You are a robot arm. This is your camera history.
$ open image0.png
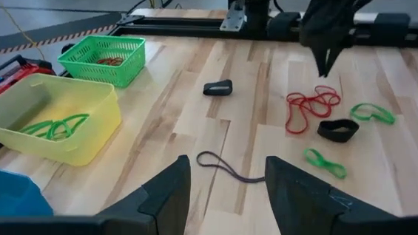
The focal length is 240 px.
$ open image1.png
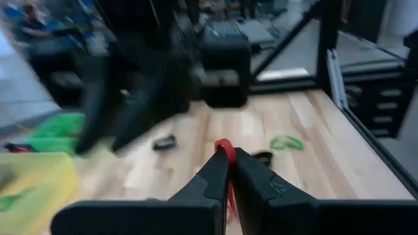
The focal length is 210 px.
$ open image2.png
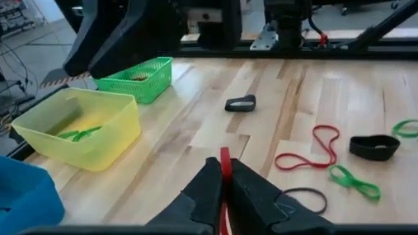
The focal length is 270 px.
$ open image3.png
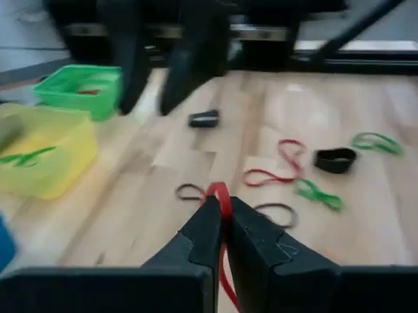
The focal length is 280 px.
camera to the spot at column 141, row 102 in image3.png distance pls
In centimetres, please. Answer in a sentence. The depth is 54.9 centimeters.
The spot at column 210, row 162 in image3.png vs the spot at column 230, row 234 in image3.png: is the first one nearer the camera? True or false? false
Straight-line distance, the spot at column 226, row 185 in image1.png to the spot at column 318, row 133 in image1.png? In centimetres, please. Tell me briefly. Around 41.8 centimeters.
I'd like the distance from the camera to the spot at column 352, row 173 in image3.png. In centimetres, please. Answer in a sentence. It's 36.8 centimeters away.
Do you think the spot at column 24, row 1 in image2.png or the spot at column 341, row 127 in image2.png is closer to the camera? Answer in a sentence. It looks like the spot at column 341, row 127 in image2.png is nearer.
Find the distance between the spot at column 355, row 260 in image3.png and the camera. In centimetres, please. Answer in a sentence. The spot at column 355, row 260 in image3.png sits about 28.0 centimeters away.
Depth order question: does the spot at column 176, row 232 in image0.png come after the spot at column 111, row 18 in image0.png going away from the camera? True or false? false
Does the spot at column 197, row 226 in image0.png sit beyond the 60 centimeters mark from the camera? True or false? false
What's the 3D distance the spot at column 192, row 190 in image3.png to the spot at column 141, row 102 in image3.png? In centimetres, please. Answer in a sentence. I get 26.2 centimeters.
